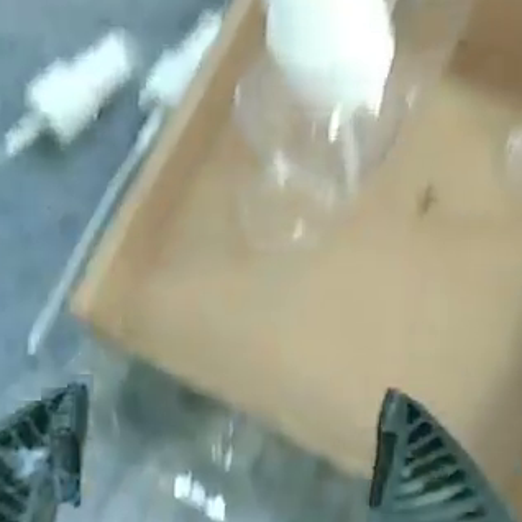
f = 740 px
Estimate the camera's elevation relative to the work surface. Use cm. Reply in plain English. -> The lens's height over the work surface is 25.0cm.
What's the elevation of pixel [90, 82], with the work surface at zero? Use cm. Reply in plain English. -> Relative to the work surface, the height of pixel [90, 82] is 1.8cm.
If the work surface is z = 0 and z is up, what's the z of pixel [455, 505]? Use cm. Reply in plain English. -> Measured up from the work surface, pixel [455, 505] is at 14.3cm.
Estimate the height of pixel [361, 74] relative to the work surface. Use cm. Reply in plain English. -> Relative to the work surface, the height of pixel [361, 74] is 11.6cm.
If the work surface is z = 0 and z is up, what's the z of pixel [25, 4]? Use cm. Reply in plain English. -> Measured up from the work surface, pixel [25, 4] is at 0.0cm.
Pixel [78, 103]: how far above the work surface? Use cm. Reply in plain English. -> Measured up from the work surface, pixel [78, 103] is at 1.9cm.
